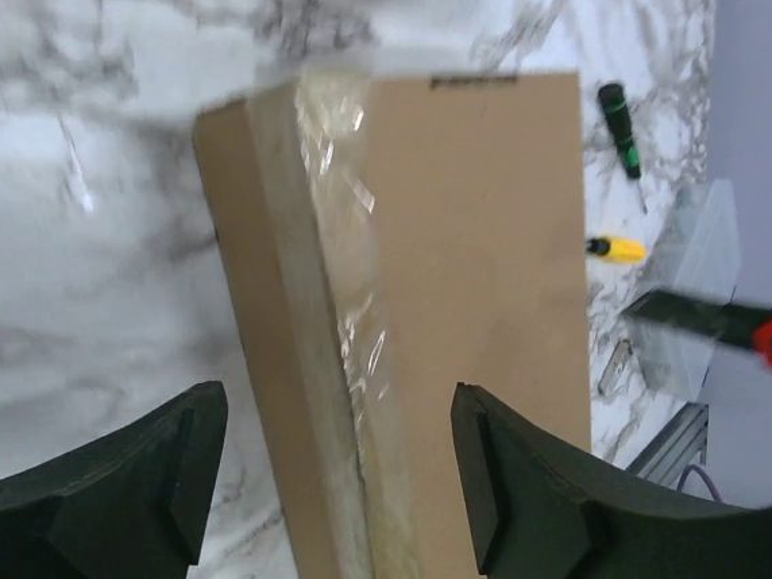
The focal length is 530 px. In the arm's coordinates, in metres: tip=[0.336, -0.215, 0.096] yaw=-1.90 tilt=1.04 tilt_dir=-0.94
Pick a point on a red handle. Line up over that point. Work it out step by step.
Red handle: pixel (769, 339)
Spot straight below the gripper: (204, 364)
Offset right in the image ≈ 0.141 m
Offset up in the image ≈ 0.011 m
Image right, in the arm's axes = (cos(yaw), sin(yaw)) = (cos(-1.90), sin(-1.90)) = (-0.323, -0.946)
Image up, in the arm's axes = (-sin(yaw), cos(yaw)) = (0.946, -0.323)
Move = offset right × image right + offset up × image up = 0.141 × (-0.323, -0.946) + 0.011 × (0.946, -0.323) = (-0.035, -0.137) m
Goal = tip + move = (0.336, -0.215) + (-0.035, -0.137) = (0.301, -0.352) m
Distance to move = √((-0.035)² + (-0.137)²) = 0.141 m
Lined up already (within 0.02 m)? 0.141 ≥ 0.02, so no
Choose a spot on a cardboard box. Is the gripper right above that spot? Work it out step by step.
Cardboard box: pixel (401, 220)
Spot straight below the gripper: (204, 364)
Offset right in the image ≈ 0.039 m
Offset up in the image ≈ 0.052 m
Image right, in the arm's axes = (cos(yaw), sin(yaw)) = (cos(-1.90), sin(-1.90)) = (-0.323, -0.946)
Image up, in the arm's axes = (-sin(yaw), cos(yaw)) = (0.946, -0.323)
Move = offset right × image right + offset up × image up = 0.039 × (-0.323, -0.946) + 0.052 × (0.946, -0.323) = (0.037, -0.054) m
Goal = tip + move = (0.336, -0.215) + (0.037, -0.054) = (0.373, -0.269) m
Distance to move = √(0.037² + (-0.054)²) = 0.065 m
Lined up (within 0.02 m)? 0.065 ≥ 0.02, so no
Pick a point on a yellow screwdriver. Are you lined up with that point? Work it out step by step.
Yellow screwdriver: pixel (614, 249)
Spot straight below the gripper: (204, 364)
Offset right in the image ≈ 0.349 m
Offset up in the image ≈ 0.058 m
Image right, in the arm's axes = (cos(yaw), sin(yaw)) = (cos(-1.90), sin(-1.90)) = (-0.323, -0.946)
Image up, in the arm's axes = (-sin(yaw), cos(yaw)) = (0.946, -0.323)
Move = offset right × image right + offset up × image up = 0.349 × (-0.323, -0.946) + 0.058 × (0.946, -0.323) = (-0.058, -0.349) m
Goal = tip + move = (0.336, -0.215) + (-0.058, -0.349) = (0.278, -0.564) m
Distance to move = √((-0.058)² + (-0.349)²) = 0.354 m
Lined up (within 0.02 m)? 0.354 ≥ 0.02, so no
